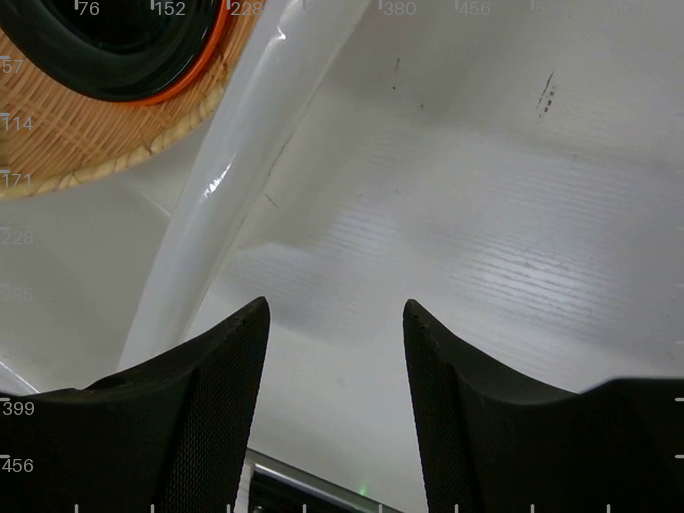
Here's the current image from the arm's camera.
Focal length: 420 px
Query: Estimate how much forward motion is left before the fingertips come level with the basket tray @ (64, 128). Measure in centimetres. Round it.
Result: 12 centimetres
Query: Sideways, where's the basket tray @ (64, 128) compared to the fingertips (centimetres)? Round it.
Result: Left 16 centimetres
